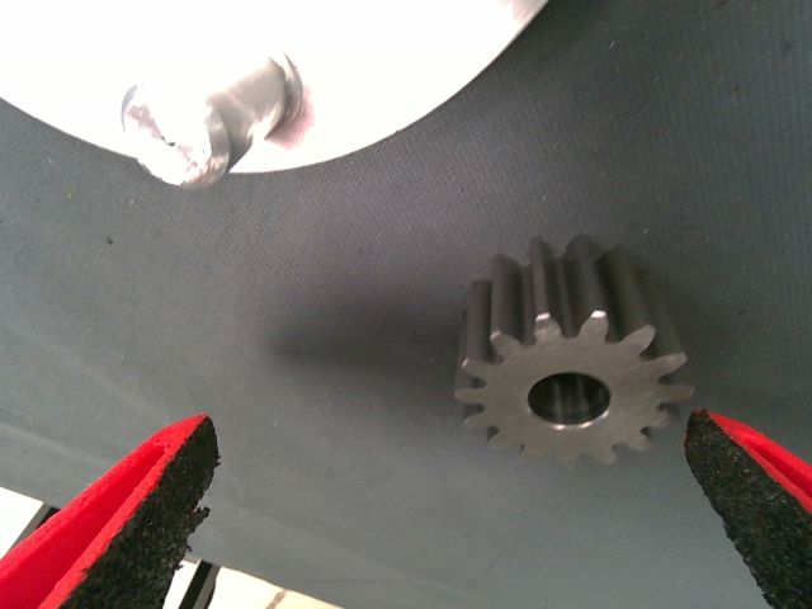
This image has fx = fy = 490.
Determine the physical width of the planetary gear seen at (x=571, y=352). roughly 1.5 inches
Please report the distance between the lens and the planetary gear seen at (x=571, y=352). roughly 3.3 inches
